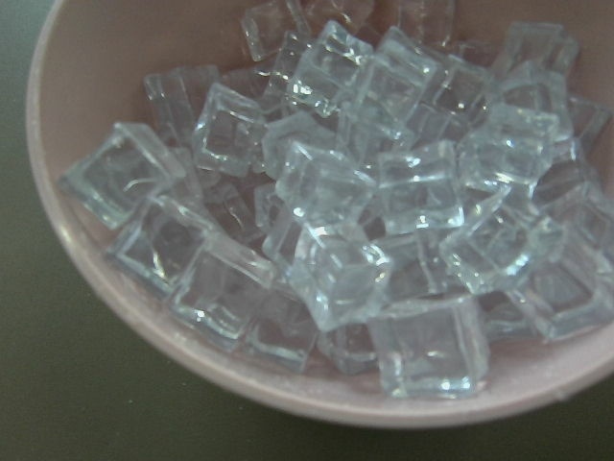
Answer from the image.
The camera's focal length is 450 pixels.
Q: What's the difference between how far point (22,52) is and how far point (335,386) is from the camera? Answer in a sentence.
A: The distance from the camera to point (22,52) exceeds that to point (335,386) by 12.9 cm.
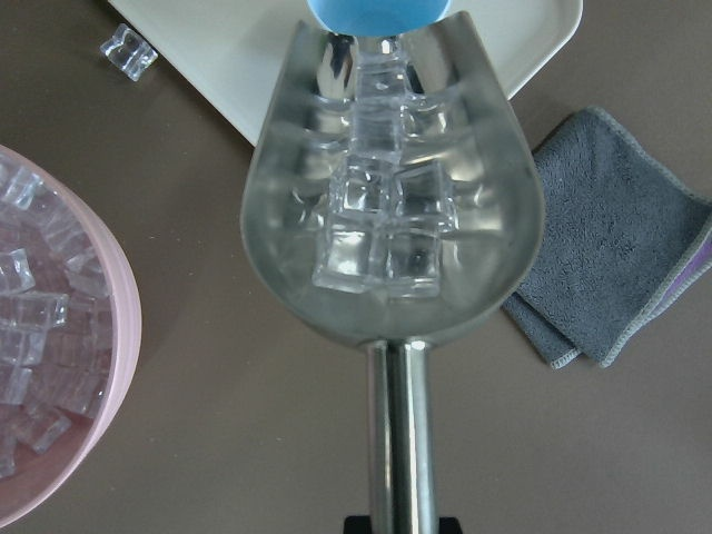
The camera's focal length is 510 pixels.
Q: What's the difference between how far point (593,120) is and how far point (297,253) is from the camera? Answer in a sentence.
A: The distance from the camera to point (593,120) exceeds that to point (297,253) by 17.5 cm.
